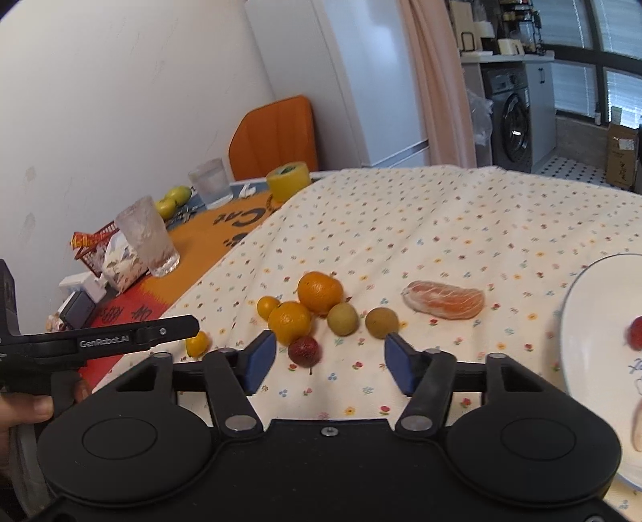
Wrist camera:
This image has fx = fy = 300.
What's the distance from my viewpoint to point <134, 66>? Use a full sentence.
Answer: The distance from the camera to point <134, 66> comes out to 820 mm.
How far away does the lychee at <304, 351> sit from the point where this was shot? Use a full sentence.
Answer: The camera sees the lychee at <304, 351> at a depth of 232 mm.
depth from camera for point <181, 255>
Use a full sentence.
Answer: The distance between the lens and point <181, 255> is 498 mm.
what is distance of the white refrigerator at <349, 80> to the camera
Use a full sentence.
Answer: Measured from the camera, the white refrigerator at <349, 80> is 827 mm away.
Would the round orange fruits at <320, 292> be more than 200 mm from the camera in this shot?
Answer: yes
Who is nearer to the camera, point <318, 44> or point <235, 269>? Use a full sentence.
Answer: Comparing point <318, 44> and point <235, 269>, the smaller distance from the camera belongs to point <235, 269>.
